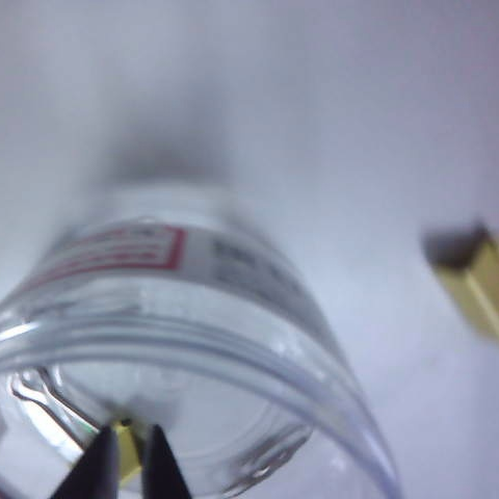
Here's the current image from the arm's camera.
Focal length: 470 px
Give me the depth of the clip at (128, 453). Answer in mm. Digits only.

143

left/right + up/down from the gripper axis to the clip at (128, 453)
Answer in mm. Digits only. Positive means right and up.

-7, -44

